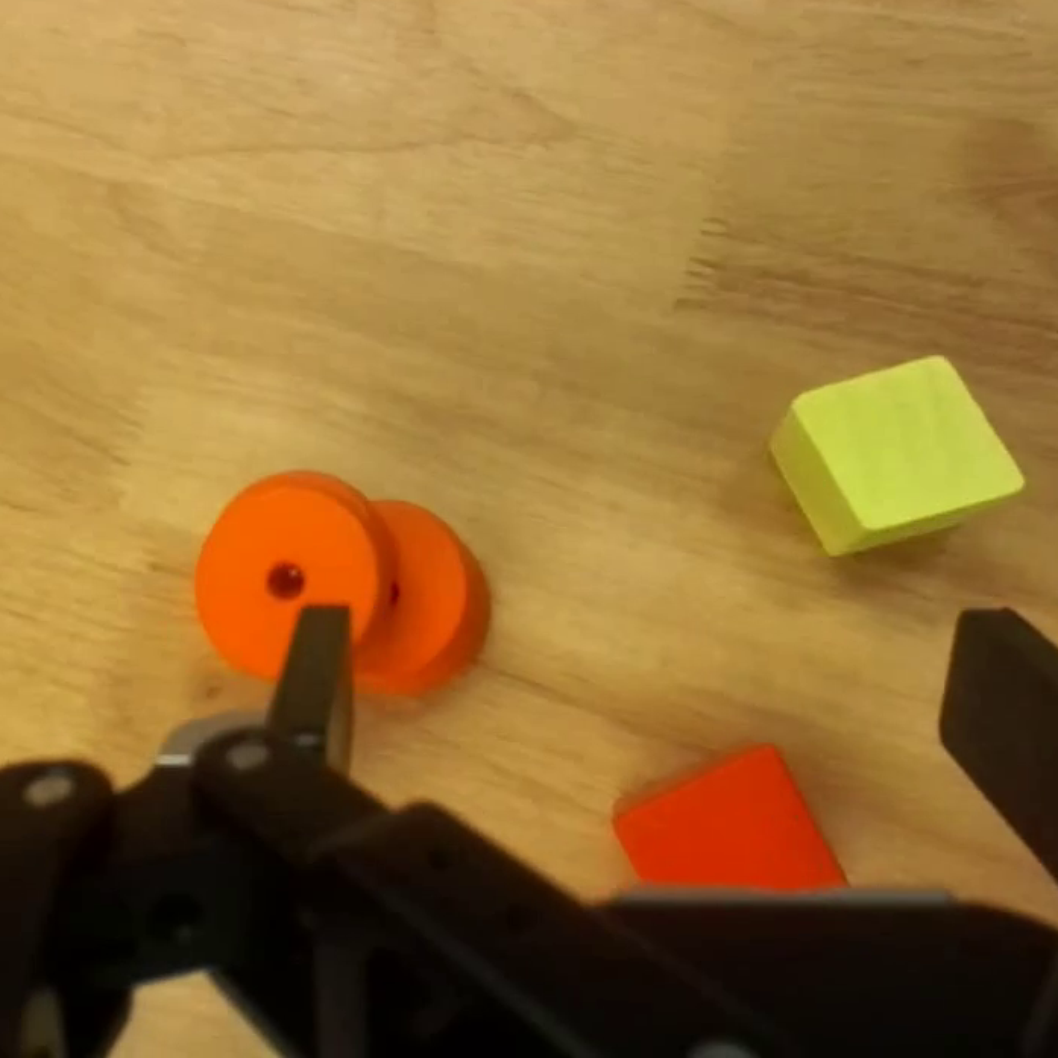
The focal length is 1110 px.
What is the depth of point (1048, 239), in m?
0.23
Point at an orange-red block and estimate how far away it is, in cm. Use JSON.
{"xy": [720, 832], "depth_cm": 19.6}
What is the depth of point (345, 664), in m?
0.14
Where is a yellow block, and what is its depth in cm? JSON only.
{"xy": [896, 463], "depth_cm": 19.8}
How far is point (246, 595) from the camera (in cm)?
20.5
